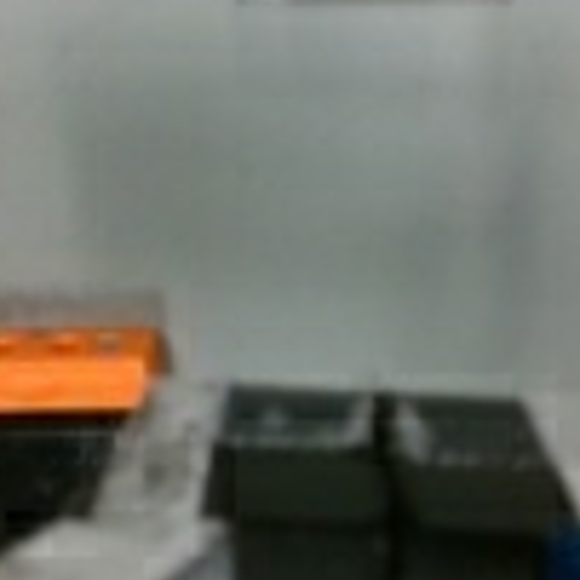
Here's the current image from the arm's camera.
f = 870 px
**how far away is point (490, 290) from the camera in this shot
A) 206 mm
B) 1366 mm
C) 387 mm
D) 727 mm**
A

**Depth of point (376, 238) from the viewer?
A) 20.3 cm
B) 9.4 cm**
A

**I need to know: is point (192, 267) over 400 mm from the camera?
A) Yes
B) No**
B

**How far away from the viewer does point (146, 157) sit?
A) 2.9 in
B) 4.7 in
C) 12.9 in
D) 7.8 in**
D

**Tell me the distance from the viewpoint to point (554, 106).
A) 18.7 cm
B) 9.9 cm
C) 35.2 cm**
A

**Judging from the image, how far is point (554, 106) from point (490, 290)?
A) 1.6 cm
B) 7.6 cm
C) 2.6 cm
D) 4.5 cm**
D

